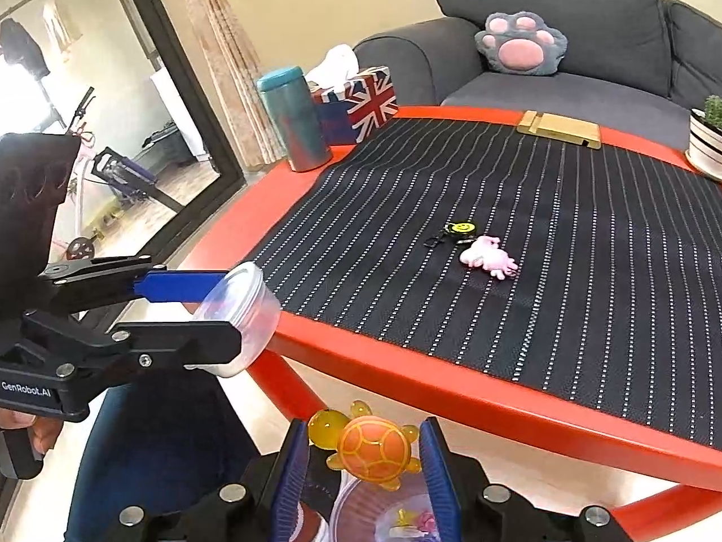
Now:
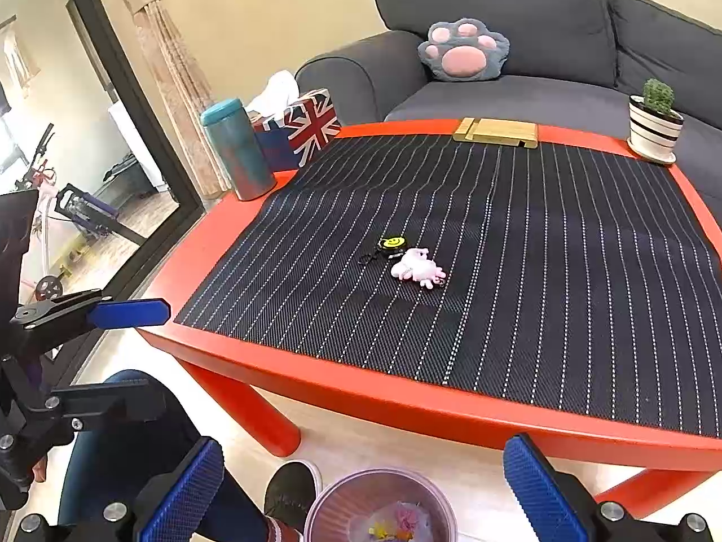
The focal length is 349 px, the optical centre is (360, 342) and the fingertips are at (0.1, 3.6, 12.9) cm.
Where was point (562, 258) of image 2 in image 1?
[628, 264]
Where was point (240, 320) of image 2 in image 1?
[293, 294]
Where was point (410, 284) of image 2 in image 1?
[480, 273]
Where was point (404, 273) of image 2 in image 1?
[474, 260]
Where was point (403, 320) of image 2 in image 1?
[472, 309]
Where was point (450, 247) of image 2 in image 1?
[520, 239]
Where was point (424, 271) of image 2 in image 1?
[495, 260]
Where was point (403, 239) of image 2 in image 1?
[472, 225]
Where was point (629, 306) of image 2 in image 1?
[688, 321]
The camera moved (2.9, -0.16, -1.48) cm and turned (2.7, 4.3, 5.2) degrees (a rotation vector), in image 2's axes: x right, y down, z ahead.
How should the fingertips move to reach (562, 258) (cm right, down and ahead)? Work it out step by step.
In image 1: (628, 264)
Lens distortion: too large to triangulate
Estimated depth ≈ 26.8 cm
Right of the camera ≈ 18.1 cm
Down from the camera ≈ -7.6 cm
Offset = (right, down, depth) - fingertips = (18.1, -7.6, 26.8) - (0.1, 3.6, 12.9) = (18.0, -11.2, 13.9) cm
Between the fingers? no
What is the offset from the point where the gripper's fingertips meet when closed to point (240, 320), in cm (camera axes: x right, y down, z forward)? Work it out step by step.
In image 1: (293, 294)
Lens distortion: too large to triangulate
Estimated depth ≈ 31.9 cm
Right of the camera ≈ -11.5 cm
Down from the camera ≈ -2.1 cm
Offset = (right, down, depth) - fingertips = (-11.5, -2.1, 31.9) - (0.1, 3.6, 12.9) = (-11.6, -5.7, 19.0) cm
Between the fingers? no
